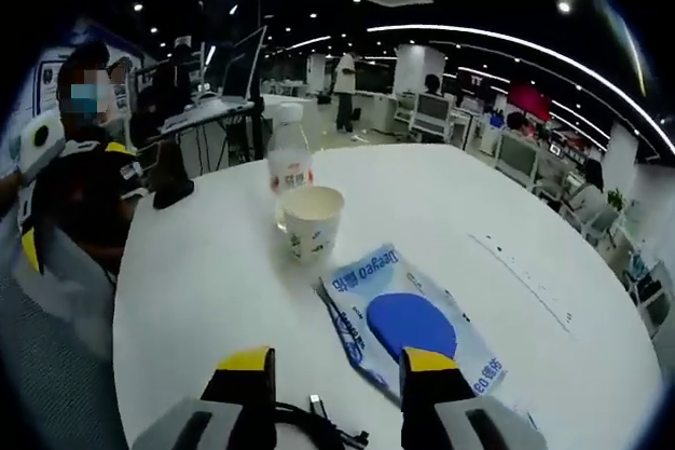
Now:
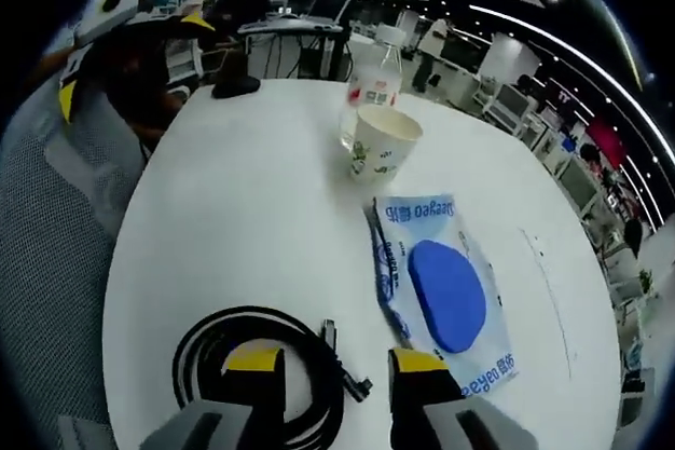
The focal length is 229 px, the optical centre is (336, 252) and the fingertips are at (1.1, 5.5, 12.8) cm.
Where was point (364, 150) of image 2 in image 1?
[297, 237]
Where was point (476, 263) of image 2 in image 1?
[432, 296]
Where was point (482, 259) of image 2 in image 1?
[437, 290]
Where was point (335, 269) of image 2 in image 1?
[305, 351]
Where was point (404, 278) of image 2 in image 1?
[368, 337]
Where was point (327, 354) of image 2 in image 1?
[322, 423]
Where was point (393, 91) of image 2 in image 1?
[307, 168]
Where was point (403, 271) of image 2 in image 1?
[365, 331]
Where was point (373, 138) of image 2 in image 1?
[301, 226]
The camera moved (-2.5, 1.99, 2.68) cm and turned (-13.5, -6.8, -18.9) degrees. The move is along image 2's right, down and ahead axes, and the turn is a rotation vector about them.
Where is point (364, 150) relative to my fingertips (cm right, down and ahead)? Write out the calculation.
Match in image 1: (297, 237)
Lens distortion: too large to triangulate
Estimated depth ≈ 21.2 cm
Right of the camera ≈ 2.9 cm
Down from the camera ≈ -10.3 cm
From the fingertips = (right, down, depth) - fingertips = (2.9, -10.3, 21.2) - (1.1, 5.5, 12.8) = (1.8, -15.8, 8.4) cm
Would closing now pinch that exact spot? no
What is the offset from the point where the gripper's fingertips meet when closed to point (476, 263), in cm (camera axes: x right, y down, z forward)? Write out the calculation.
Match in image 1: (432, 296)
Lens distortion: too large to triangulate
Estimated depth ≈ 21.4 cm
Right of the camera ≈ 15.1 cm
Down from the camera ≈ 1.2 cm
From the fingertips = (right, down, depth) - fingertips = (15.1, 1.2, 21.4) - (1.1, 5.5, 12.8) = (14.0, -4.3, 8.6) cm
Would closing now pinch that exact spot? no
